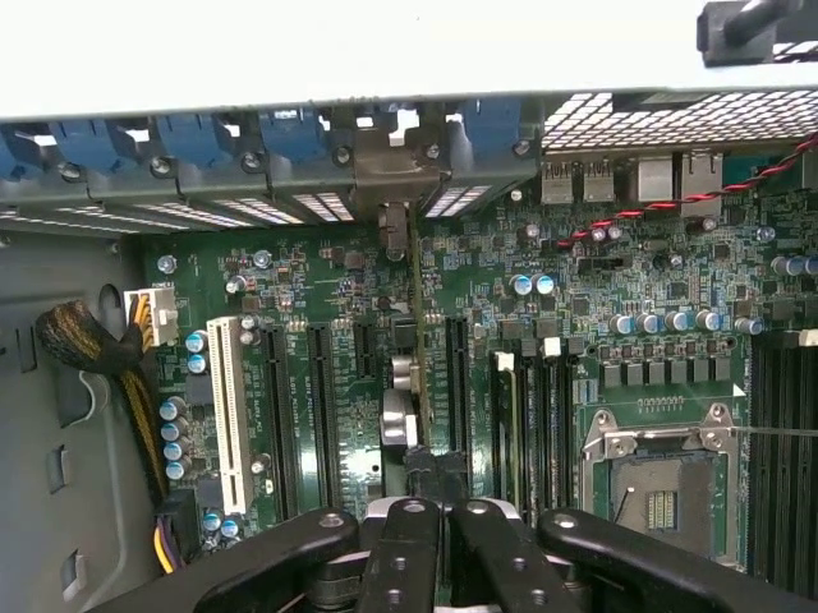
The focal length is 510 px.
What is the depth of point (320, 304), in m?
0.226
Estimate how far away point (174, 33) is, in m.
0.071
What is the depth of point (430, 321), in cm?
22.7
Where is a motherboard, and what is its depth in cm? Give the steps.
Position in the image: (571, 370)
Endpoints: (160, 392), (752, 371)
Size in the image = √((752 - 160)² + (392 - 371)²) = 592 px
True size ≈ 27.6 cm
Distance from the camera = focal length × true size / size in the image = 510 × 27.6 / 592 = 23.8 cm
